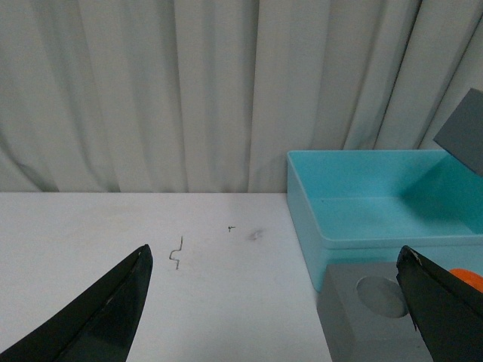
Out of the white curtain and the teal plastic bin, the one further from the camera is the teal plastic bin.
